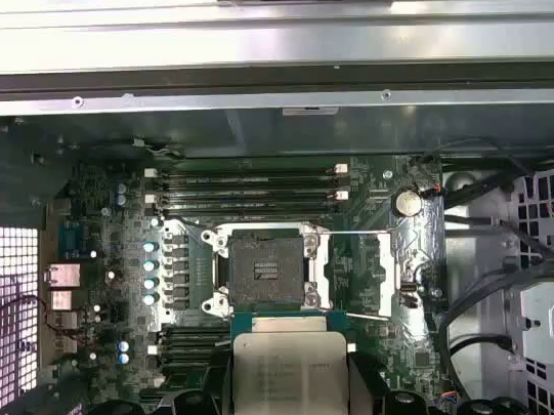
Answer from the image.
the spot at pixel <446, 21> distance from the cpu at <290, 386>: 33.2 cm
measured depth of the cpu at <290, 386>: 15.3 cm
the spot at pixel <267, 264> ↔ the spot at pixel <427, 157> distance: 15.3 cm
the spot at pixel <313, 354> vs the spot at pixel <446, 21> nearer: The spot at pixel <313, 354>
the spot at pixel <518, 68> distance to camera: 18.4 cm
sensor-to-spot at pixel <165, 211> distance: 32.3 cm
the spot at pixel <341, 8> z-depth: 36.1 cm
